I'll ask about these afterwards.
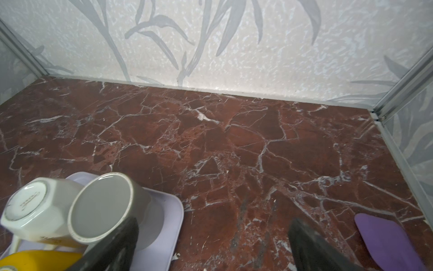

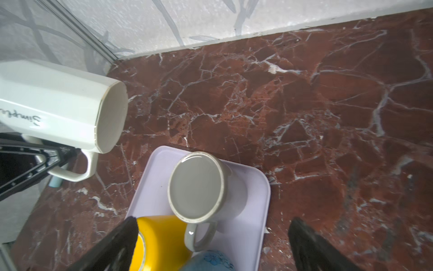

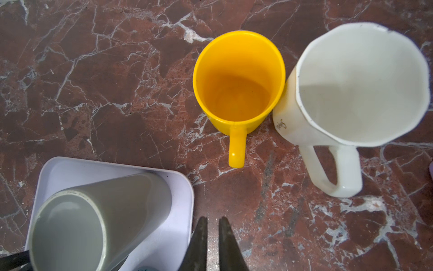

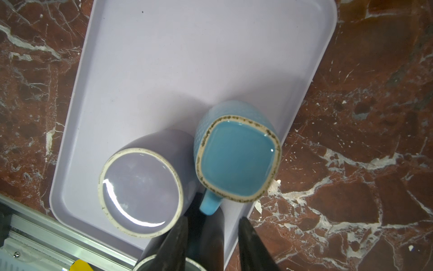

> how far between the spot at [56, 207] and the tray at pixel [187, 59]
I get 281 mm.
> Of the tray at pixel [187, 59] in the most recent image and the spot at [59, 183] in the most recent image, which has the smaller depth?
That would be the tray at pixel [187, 59] in the most recent image.
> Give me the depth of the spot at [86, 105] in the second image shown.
I'd say 153 mm.
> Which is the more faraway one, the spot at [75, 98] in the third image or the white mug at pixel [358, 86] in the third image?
Farther: the spot at [75, 98] in the third image
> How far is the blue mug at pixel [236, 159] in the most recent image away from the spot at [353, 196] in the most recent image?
Roughly 204 mm.
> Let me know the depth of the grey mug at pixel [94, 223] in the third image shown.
It's about 121 mm away.
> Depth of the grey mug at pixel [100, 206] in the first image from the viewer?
184 mm.
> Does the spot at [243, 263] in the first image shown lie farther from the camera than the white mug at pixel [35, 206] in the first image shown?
yes
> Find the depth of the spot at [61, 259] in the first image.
The camera is 195 mm from the spot at [61, 259] in the first image.
